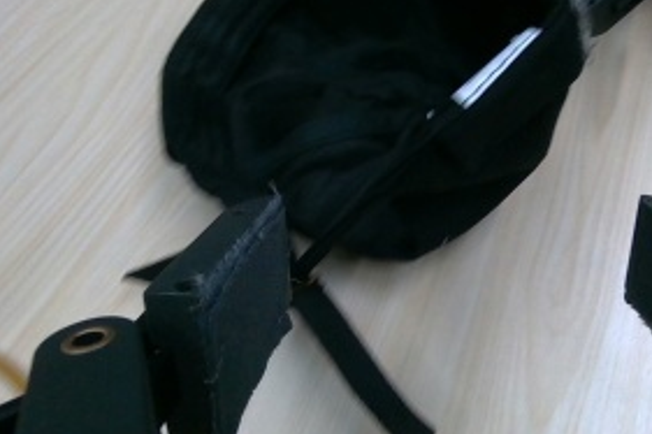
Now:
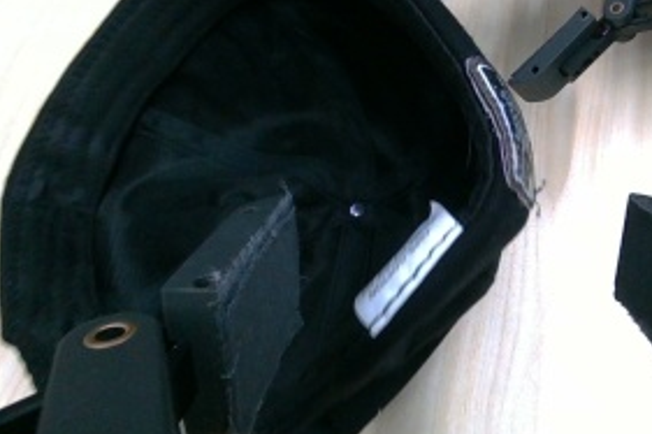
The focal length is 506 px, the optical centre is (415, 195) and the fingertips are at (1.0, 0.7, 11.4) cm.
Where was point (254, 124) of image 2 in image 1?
[353, 46]
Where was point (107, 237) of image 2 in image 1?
[230, 116]
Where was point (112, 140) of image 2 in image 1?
[244, 41]
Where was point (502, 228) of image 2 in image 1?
[562, 54]
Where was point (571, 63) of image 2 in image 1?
[622, 0]
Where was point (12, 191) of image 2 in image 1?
[169, 66]
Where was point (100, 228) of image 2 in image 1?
[226, 108]
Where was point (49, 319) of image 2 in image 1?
[198, 146]
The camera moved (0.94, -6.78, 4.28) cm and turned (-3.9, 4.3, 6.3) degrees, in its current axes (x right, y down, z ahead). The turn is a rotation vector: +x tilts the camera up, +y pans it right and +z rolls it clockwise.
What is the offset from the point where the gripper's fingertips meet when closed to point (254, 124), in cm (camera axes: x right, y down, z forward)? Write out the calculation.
Match in image 1: (353, 46)
Lens distortion: small
Without the rotation = (353, 46) rotated by (3.9, -4.3, -6.3) degrees = (294, 16)
Parallax in y = 16 - 124 = -108 px
Pixels from centre = 16 - 195 = -179 px
Depth = (focal length * move down - pixels from centre * move ahead) / parallax = (506 * (-6.78) - (-179) * 4.28) / (-108) = (-3430.68 - (-766.12)) / (-108) = -2664.56 / (-108) = 24.7 cm
Right of the camera = (x - centre x) * depth / focal length = (254 - 415) * 24.7 / 506 = -7.9 cm
Down from the camera = (y - centre y) * depth / focal length = (124 - 195) * 24.7 / 506 = -3.5 cm
From the fingertips = (right, down, depth) - fingertips = (-7.9, -3.5, 24.7) - (1.0, 0.7, 11.4) = (-8.9, -4.2, 13.3) cm
Is that point where the fingertips would close? no
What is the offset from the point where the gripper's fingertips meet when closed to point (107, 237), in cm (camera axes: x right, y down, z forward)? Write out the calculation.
Match in image 1: (230, 116)
Lens distortion: small
Without the rotation = (230, 116) rotated by (3.9, -4.3, -6.3) degrees = (173, 101)
Parallax in y = 101 - 237 = -136 px
Pixels from centre = 101 - 195 = -94 px
Depth = (focal length * move down - pixels from centre * move ahead) / parallax = (506 * (-6.78) - (-94) * 4.28) / (-136) = (-3430.68 - (-402.32)) / (-136) = -3028.36 / (-136) = 22.3 cm
Right of the camera = (x - centre x) * depth / focal length = (107 - 415) * 22.3 / 506 = -13.6 cm
Down from the camera = (y - centre y) * depth / focal length = (237 - 195) * 22.3 / 506 = 1.9 cm
From the fingertips = (right, down, depth) - fingertips = (-13.6, 1.9, 22.3) - (1.0, 0.7, 11.4) = (-14.6, 1.2, 10.9) cm
Is that point where the fingertips would close? no
